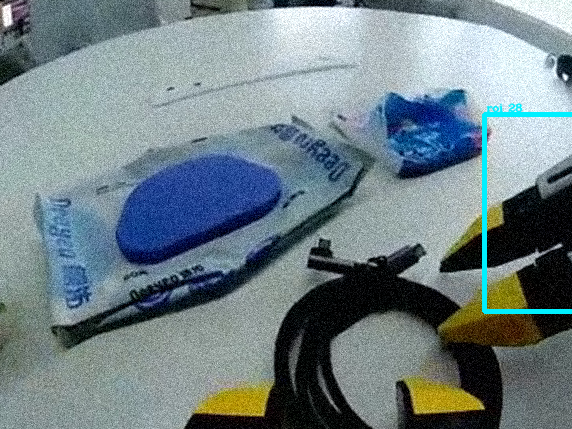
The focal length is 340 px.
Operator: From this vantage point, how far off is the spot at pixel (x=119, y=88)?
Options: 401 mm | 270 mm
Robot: 401 mm
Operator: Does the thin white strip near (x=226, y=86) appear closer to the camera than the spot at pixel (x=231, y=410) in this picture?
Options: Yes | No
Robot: No
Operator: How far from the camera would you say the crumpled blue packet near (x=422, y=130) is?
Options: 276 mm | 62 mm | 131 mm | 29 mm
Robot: 276 mm
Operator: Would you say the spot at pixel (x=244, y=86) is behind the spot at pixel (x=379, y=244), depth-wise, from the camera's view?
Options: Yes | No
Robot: Yes
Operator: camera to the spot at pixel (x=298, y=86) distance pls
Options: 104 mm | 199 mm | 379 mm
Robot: 379 mm
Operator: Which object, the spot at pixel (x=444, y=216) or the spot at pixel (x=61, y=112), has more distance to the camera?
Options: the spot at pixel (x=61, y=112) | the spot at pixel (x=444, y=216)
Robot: the spot at pixel (x=61, y=112)
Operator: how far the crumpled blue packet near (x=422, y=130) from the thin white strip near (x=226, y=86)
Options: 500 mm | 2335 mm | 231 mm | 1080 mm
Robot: 231 mm
